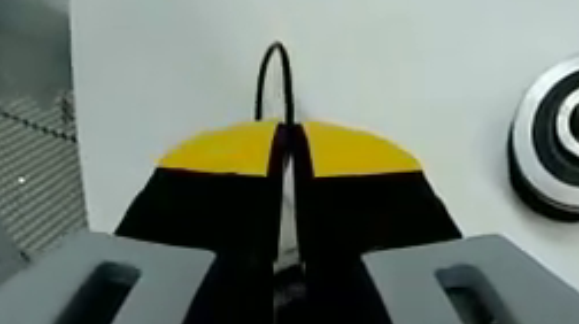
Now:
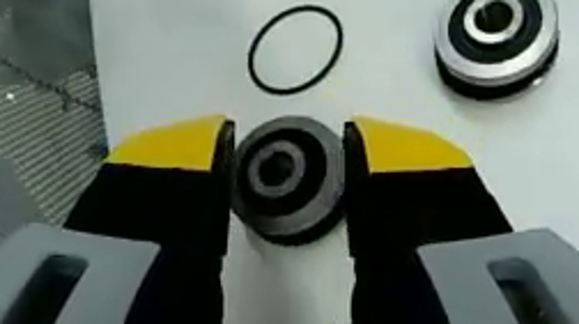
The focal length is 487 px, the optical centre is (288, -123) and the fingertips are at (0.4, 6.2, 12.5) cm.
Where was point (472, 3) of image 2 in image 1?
[569, 94]
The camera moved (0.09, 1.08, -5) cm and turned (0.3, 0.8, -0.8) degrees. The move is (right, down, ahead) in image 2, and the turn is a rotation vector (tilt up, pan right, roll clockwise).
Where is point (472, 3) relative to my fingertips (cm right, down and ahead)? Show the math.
In image 1: (569, 94)
Lens distortion: too large to triangulate
Estimated depth ~ 14.9 cm
Right of the camera ~ 6.1 cm
Down from the camera ~ 4.2 cm
Offset = (right, down, depth) - fingertips = (6.1, 4.2, 14.9) - (0.4, 6.2, 12.5) = (5.7, -2.0, 2.4) cm
Between the fingers? no
